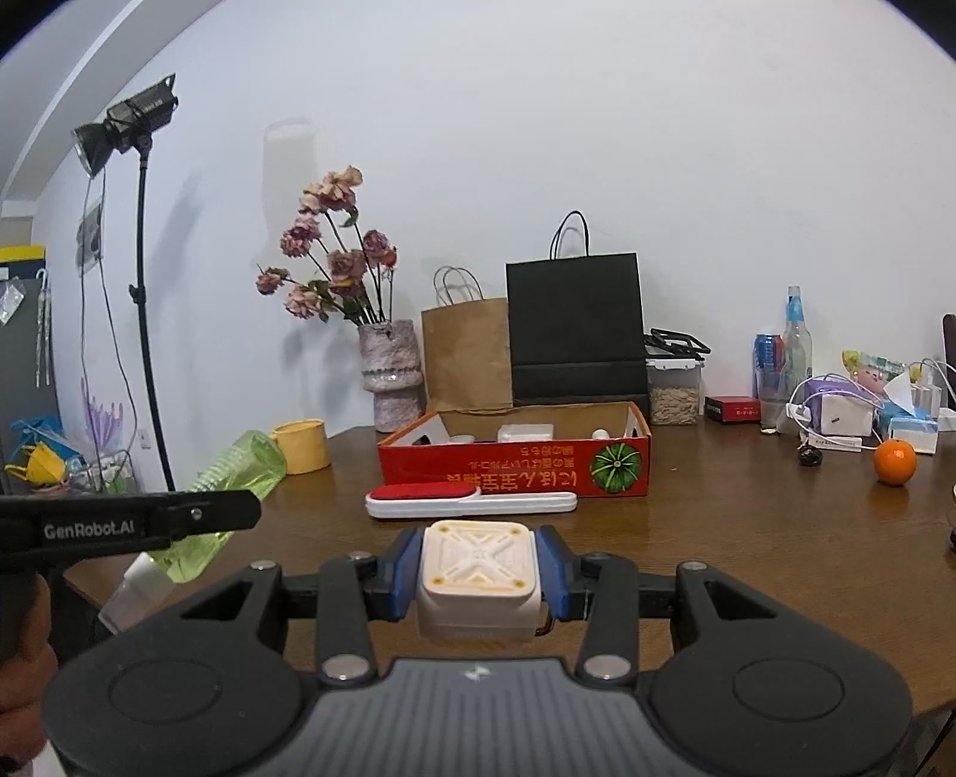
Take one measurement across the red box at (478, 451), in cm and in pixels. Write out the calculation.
Physical size ≈ 32.4 cm
Edges: (379, 453), (649, 448)
Size in pixels = √((649 − 379)² + (453 − 448)²) = 270 px
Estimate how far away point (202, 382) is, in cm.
127.8
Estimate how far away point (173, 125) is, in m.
1.10
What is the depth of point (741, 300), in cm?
77.7
